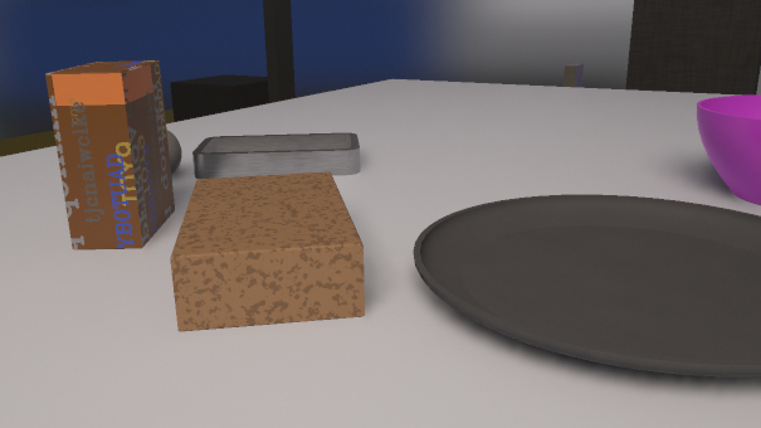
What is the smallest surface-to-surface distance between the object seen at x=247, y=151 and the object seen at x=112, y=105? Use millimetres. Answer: Approx. 88 mm
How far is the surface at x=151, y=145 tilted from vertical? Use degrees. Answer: Approx. 0 deg
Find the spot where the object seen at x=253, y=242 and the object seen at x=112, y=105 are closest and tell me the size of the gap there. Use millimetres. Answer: Approx. 28 mm
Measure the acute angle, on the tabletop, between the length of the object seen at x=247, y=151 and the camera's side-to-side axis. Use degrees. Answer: Approx. 4 deg
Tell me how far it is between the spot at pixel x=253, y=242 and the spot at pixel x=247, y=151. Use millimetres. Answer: Approx. 264 mm
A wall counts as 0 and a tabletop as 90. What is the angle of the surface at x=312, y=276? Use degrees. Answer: Approx. 0 deg
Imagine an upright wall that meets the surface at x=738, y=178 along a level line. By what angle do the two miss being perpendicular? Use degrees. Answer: Approx. 55 deg
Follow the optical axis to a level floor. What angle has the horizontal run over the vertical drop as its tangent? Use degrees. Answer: Approx. 73 deg
